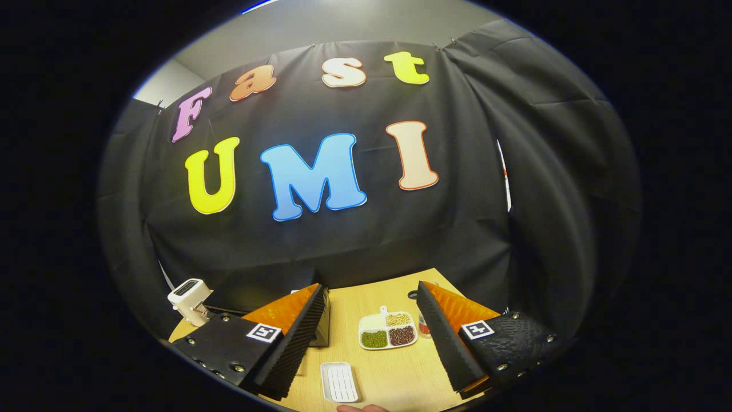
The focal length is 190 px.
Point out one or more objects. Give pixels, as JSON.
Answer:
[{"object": "tabletop", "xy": [394, 372]}]

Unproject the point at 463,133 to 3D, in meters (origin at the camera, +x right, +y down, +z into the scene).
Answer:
(0.408, -0.367, 0.629)

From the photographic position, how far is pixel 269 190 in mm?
574

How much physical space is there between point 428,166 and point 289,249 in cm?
61.8

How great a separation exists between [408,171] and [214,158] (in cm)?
76.7

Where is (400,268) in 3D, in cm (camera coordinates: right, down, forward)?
(13.1, 25.7, 67.7)

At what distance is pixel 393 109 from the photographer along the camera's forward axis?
60.3 centimetres

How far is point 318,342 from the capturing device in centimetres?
33.8

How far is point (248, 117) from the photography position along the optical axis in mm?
516

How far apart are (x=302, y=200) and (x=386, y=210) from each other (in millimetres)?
295

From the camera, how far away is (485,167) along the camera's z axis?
2.101 feet

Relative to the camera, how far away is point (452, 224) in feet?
2.25

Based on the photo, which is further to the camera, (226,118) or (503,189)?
(503,189)

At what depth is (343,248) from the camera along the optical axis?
63.6 cm

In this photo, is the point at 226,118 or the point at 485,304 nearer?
the point at 226,118

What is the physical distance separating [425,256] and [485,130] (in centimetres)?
68.4

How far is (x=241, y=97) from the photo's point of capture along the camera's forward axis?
48.8cm
